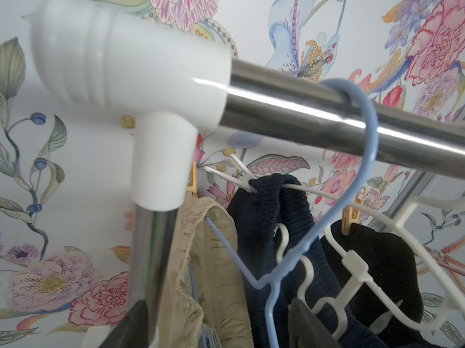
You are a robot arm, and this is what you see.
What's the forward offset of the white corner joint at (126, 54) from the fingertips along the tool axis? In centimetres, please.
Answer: 0.5 centimeters
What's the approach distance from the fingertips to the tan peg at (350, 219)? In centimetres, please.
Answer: 23.4 centimeters
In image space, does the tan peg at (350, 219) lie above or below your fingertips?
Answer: Above
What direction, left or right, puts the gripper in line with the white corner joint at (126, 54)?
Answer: Left
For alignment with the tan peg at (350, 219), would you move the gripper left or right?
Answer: Right
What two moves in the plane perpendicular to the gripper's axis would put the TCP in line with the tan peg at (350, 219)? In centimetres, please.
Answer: 20.4 centimeters to the right, then 12.2 centimeters down
